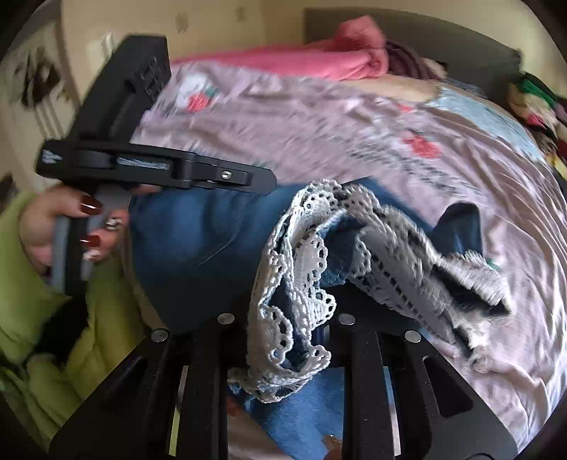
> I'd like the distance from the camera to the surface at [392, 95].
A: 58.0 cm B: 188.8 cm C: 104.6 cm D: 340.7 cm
A
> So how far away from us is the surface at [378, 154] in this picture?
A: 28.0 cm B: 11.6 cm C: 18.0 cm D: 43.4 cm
A
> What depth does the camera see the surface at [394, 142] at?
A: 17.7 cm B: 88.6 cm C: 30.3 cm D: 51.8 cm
C
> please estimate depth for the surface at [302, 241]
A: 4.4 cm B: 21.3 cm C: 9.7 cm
C
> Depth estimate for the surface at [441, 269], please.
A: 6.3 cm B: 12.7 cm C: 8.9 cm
C
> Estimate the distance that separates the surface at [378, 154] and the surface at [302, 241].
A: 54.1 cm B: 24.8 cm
B
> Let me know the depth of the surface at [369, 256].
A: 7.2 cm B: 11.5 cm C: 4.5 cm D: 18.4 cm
B
